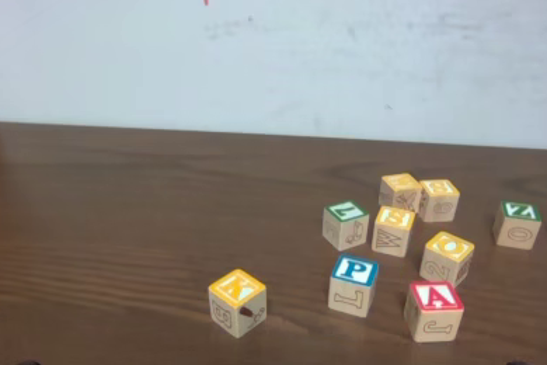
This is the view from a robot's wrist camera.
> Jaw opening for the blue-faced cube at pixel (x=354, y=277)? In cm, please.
3.0 cm
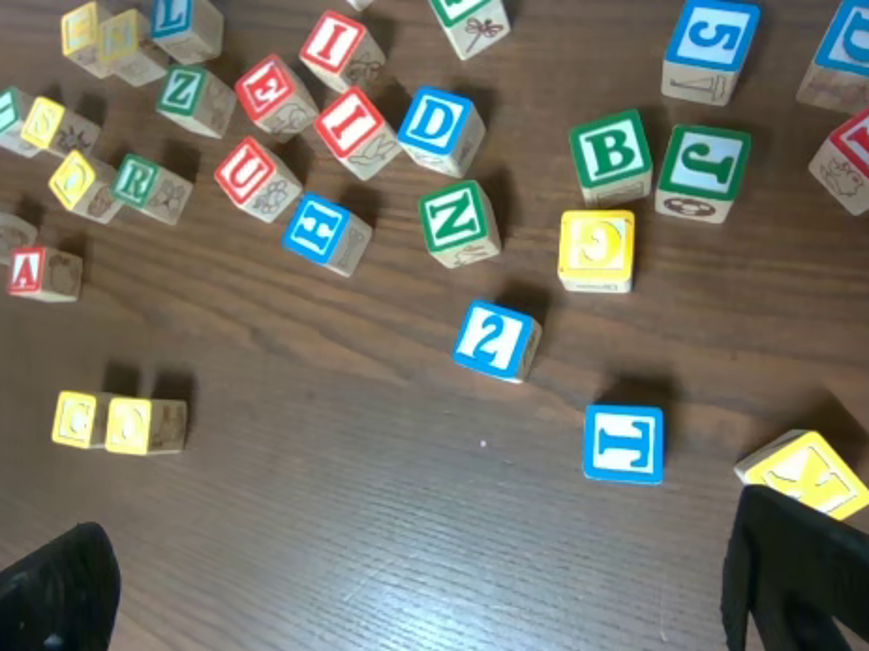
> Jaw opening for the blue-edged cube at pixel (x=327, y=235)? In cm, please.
4.1 cm
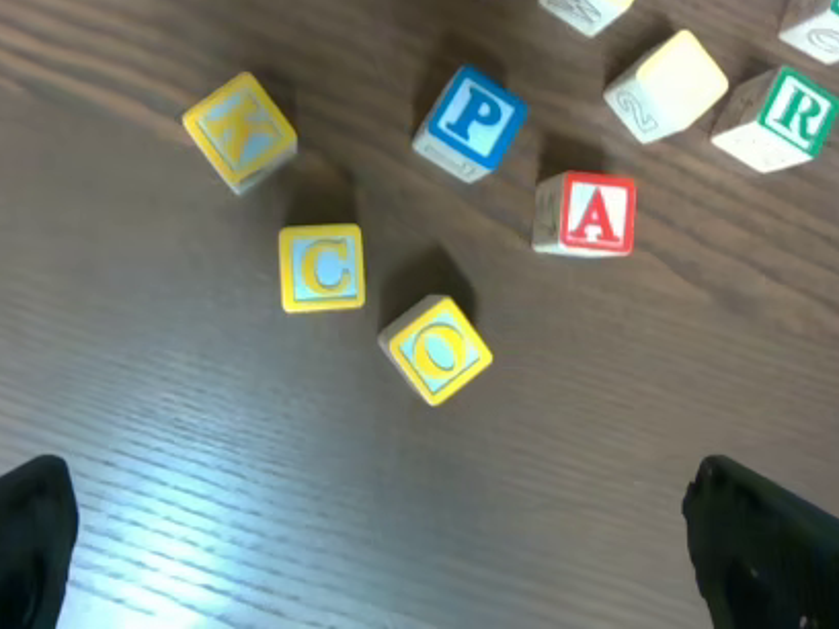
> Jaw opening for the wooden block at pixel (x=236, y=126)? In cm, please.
3.1 cm
